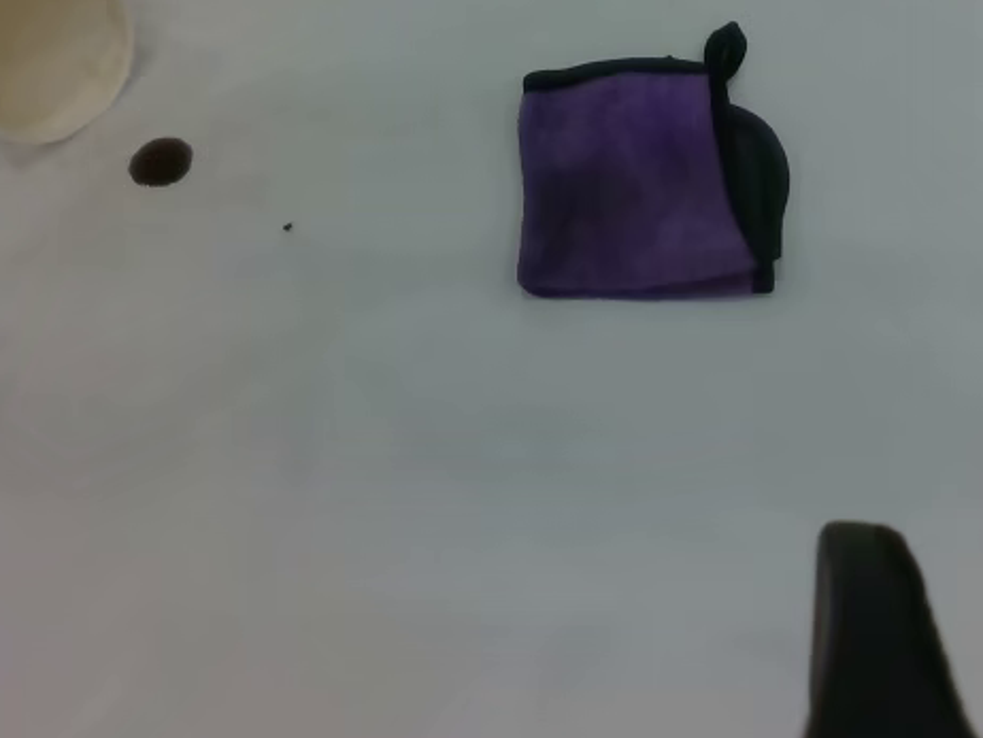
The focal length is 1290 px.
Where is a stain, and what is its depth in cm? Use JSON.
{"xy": [160, 162], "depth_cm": 60.8}
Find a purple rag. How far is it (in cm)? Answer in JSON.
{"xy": [652, 181], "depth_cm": 57.8}
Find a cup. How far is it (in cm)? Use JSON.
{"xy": [32, 28], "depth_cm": 61.4}
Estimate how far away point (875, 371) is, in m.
0.532
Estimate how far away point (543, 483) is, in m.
0.512
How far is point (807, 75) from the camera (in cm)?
61.9
